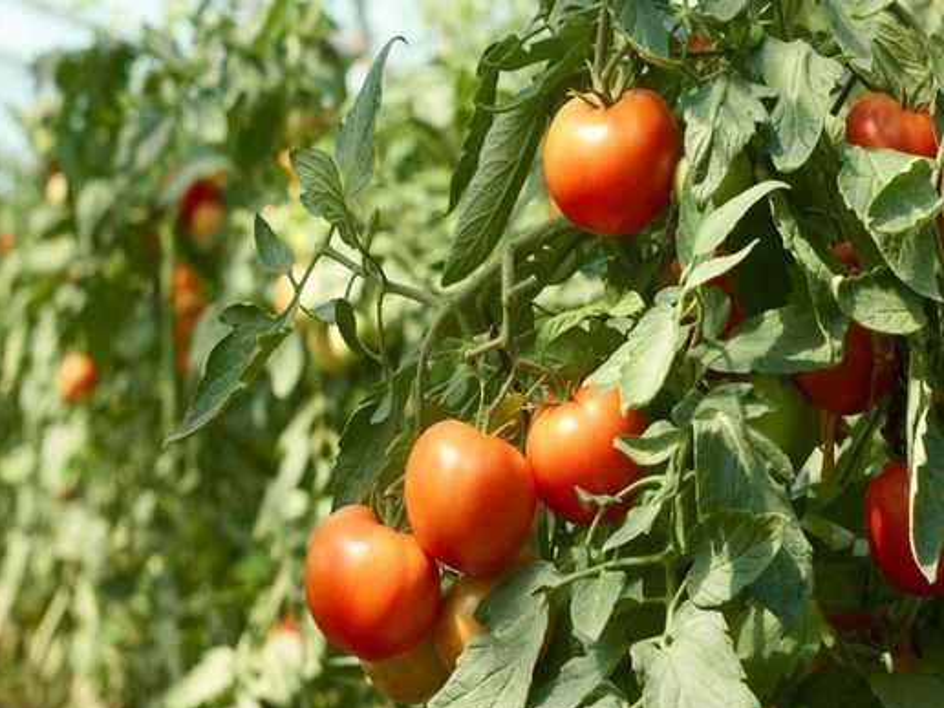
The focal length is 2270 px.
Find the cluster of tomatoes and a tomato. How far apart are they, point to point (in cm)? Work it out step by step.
Cluster of tomatoes: pixel (458, 536), depth ~ 105.3 cm
Tomato: pixel (370, 586), depth ~ 106.3 cm
Gap in the image plane ~ 4.7 cm
Depth gap = 106.3 - 105.3 = 1.0 cm
Straight-line distance = sqrt(gap in the image plane**2 + depth gap**2) = sqrt(4.7**2 + 1.0**2) = 4.8 cm
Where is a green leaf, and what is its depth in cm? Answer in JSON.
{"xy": [494, 187], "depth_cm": 110.3}
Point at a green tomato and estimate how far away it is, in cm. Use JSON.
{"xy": [787, 418], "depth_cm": 106.0}
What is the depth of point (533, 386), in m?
1.082
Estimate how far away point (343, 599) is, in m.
1.090
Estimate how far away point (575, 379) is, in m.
1.093
